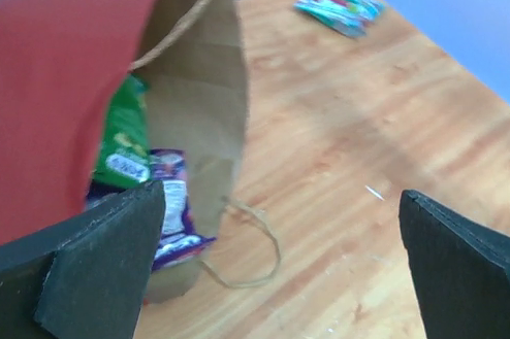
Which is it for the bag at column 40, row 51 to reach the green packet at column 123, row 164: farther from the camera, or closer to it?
Farther.

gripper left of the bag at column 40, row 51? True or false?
False.

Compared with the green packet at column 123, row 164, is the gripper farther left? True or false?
False.

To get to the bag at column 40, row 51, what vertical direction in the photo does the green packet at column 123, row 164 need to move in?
Up.

